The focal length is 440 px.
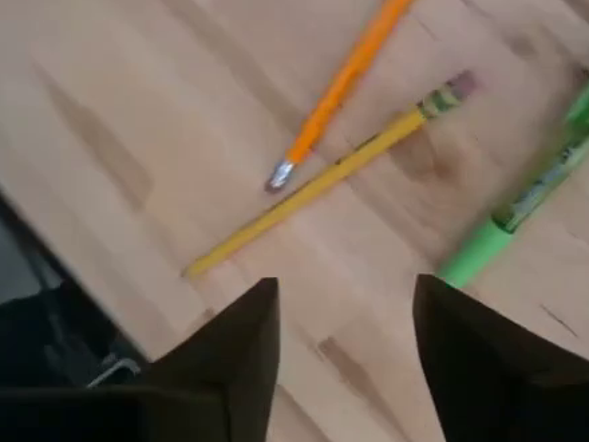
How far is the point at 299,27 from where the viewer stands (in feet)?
0.56

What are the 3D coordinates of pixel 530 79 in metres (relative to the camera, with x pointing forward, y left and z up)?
(0.136, -0.076, 0.045)

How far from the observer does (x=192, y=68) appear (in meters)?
0.20

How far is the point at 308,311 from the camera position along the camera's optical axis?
22.1 centimetres

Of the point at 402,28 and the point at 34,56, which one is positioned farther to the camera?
the point at 34,56

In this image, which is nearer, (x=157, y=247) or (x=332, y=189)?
(x=332, y=189)

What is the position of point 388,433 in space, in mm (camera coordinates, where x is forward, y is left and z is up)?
(223, -49, -110)

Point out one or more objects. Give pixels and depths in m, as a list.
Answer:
- yellow pencil (323, 178): 0.185 m
- green pen (564, 152): 0.139 m
- orange pencil (348, 77): 0.162 m

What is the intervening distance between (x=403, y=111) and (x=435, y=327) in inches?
3.85

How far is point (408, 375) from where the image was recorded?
20.3 cm

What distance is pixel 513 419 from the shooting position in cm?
6.1

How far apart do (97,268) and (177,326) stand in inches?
2.93

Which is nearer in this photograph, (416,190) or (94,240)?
(416,190)

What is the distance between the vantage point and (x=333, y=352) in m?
0.22

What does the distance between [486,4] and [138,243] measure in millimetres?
224

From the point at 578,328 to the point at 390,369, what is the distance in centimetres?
8.4

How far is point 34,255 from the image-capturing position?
334mm

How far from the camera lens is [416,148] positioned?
16.3cm
